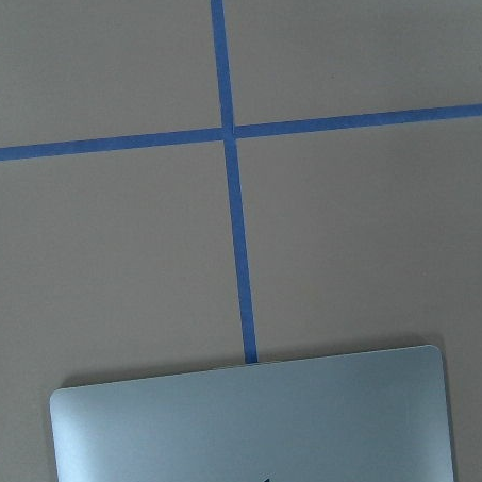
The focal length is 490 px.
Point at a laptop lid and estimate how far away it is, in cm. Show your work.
Pixel: (342, 426)
Opposite edges: (56, 459), (447, 420)
Span in the image = √((447 - 56)² + (459 - 420)²) = 393 px
Physical span ≈ 30.6 cm
Distance = focal length · physical span / span in the image = 490 · 30.6 / 393 = 38.2 cm
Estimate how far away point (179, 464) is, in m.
0.381
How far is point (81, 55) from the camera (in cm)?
38.5
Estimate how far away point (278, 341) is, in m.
0.394
